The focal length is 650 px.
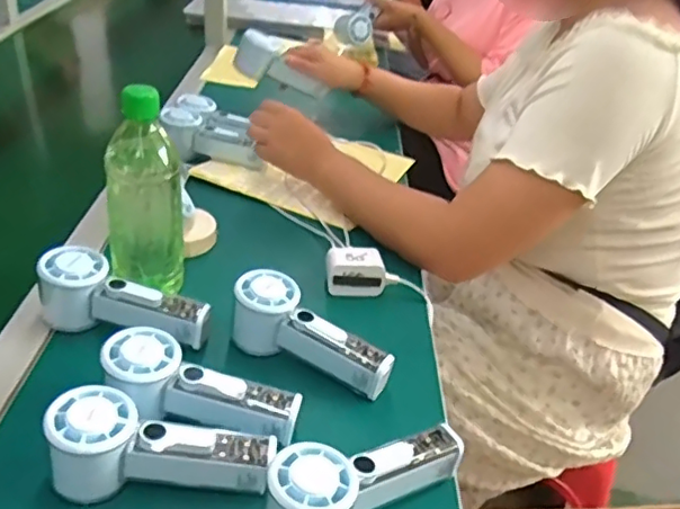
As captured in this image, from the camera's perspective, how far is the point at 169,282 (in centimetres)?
64.7

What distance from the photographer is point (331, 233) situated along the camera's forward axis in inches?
30.31

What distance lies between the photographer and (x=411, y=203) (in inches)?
30.15

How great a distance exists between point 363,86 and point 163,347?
636mm

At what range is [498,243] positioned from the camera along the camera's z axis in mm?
746

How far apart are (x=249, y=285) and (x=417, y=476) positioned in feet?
0.709

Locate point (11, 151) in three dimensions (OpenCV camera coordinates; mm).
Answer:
(-698, -219, 1390)

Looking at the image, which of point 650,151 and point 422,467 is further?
point 650,151

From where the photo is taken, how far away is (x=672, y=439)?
1.525 metres

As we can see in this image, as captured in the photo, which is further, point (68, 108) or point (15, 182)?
point (68, 108)

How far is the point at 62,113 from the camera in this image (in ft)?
7.835

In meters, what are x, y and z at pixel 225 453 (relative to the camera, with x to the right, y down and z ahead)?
(-0.079, 0.137, 0.450)

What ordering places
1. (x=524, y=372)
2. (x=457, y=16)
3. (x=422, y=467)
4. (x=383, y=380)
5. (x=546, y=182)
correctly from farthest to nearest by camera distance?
(x=457, y=16), (x=524, y=372), (x=546, y=182), (x=383, y=380), (x=422, y=467)

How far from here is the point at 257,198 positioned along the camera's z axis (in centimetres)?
82.5

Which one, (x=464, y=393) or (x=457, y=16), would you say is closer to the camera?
(x=464, y=393)

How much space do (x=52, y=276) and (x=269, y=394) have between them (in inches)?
8.49

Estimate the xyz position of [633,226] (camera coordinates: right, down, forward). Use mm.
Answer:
(337, -32, 751)

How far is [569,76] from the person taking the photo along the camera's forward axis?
0.641 m

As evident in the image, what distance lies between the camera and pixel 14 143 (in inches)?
54.75

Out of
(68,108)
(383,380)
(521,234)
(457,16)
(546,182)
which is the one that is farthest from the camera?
(68,108)

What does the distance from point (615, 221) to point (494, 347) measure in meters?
0.210

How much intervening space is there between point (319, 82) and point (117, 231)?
20.81 inches

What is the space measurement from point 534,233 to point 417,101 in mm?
403
